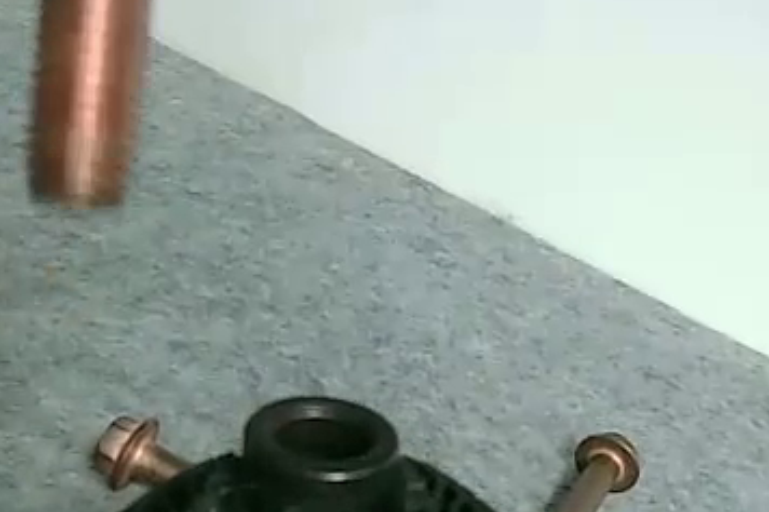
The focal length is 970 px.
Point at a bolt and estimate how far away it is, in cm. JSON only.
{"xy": [132, 456], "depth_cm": 24.4}
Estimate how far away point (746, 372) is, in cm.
40.5
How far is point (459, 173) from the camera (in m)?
0.48
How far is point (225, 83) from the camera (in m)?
0.49
